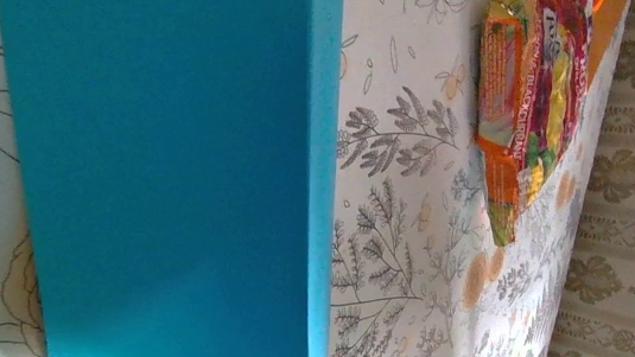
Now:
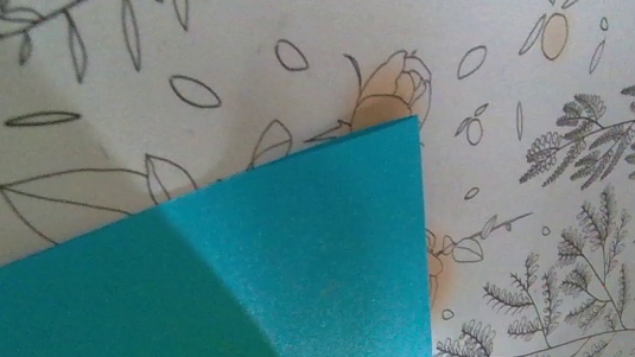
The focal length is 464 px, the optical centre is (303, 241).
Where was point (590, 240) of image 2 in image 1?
[380, 217]
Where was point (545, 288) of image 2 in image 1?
[351, 250]
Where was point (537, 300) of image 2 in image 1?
[345, 259]
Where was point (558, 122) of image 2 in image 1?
[346, 124]
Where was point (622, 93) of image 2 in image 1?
[388, 112]
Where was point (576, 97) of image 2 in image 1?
[357, 109]
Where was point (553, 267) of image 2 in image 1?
[355, 234]
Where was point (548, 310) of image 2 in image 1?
[355, 269]
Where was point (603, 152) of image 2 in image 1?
[380, 152]
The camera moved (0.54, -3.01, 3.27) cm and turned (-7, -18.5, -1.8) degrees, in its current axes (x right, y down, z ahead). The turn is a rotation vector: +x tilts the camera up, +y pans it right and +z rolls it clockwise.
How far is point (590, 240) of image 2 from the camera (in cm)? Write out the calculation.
Match in image 1: (380, 217)
Lens distortion: small
Corrected for the turn = (380, 217) rotated by (7, 18.5, 1.8) degrees = (553, 158)
Parallax in y = 158 - 240 = -82 px
Pixels from centre = 158 - 241 = -83 px
Depth = (focal length · move down - pixels from centre · move ahead) / parallax = (464 · (-3.01) - (-83) · 3.27) / (-82) = (-1396.64 - (-271.41)) / (-82) = -1125.23 / (-82) = 13.7 cm
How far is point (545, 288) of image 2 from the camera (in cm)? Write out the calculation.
Match in image 1: (351, 250)
Lens distortion: small
Corrected for the turn = (351, 250) rotated by (7, 18.5, 1.8) degrees = (515, 195)
Parallax in y = 195 - 288 = -93 px
Pixels from centre = 195 - 241 = -46 px
Depth = (focal length · move down - pixels from centre · move ahead) / parallax = (464 · (-3.01) - (-46) · 3.27) / (-93) = (-1396.64 - (-150.42)) / (-93) = -1246.22 / (-93) = 13.4 cm
